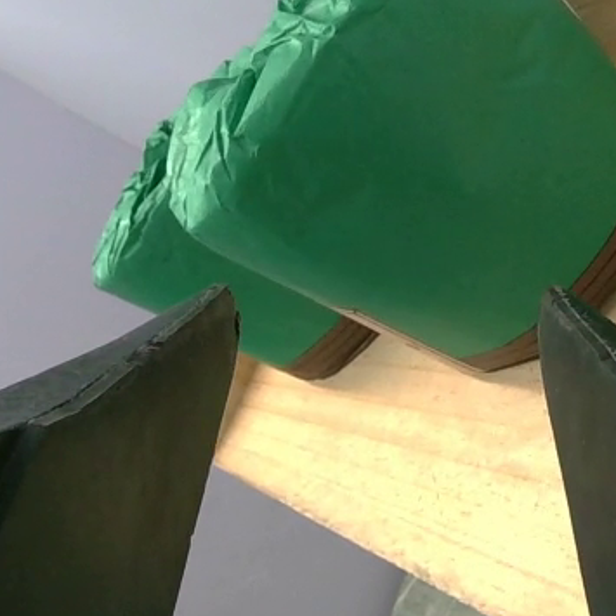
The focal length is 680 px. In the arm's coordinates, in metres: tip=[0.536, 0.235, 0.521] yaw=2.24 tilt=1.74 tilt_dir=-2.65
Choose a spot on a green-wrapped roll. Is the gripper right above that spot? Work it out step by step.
Green-wrapped roll: pixel (424, 153)
Spot straight below the gripper: (597, 440)
Error right in the picture ≈ 0.020 m (as if seen from straight overhead; perspective puts the point's pixel left of the landing spot)
Error up in the picture ≈ 0.032 m
Picture right, in the arm's axes = (cos(yaw), sin(yaw)) = (cos(2.24), sin(2.24)) = (-0.620, 0.784)
Picture up, in the arm's axes = (-sin(yaw), cos(yaw)) = (-0.784, -0.620)
Move = error right × picture right + error up × picture up = 0.020 × (-0.620, 0.784) + 0.032 × (-0.784, -0.620) = (-0.037, -0.004) m
Target = tip + move = (0.536, 0.235) + (-0.037, -0.004) = (0.499, 0.231) m
Length of the move = √((-0.037)² + (-0.004)²) = 0.037 m
Lined up (within 0.02 m)? 0.037 ≥ 0.02, so no
